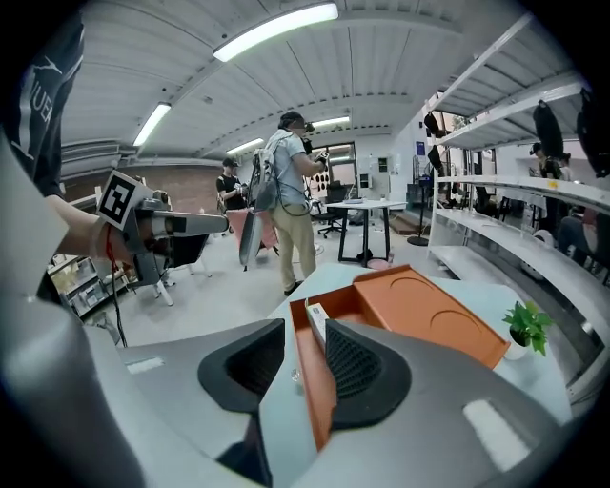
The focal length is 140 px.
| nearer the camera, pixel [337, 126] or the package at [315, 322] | package at [315, 322] |
